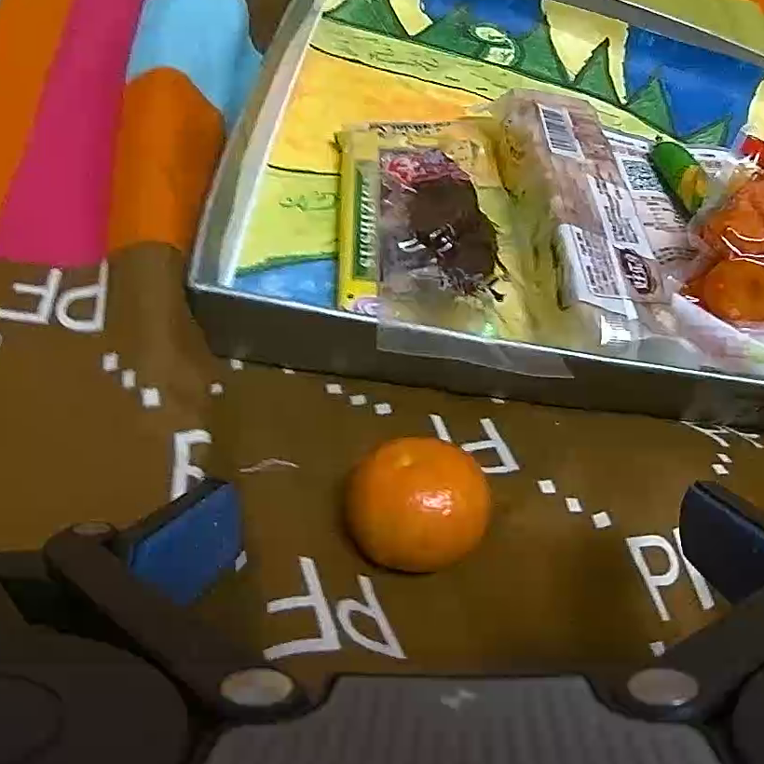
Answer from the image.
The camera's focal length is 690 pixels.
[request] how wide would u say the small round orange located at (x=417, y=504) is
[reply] About 3.4 centimeters
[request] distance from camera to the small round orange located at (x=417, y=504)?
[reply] About 14.9 centimeters
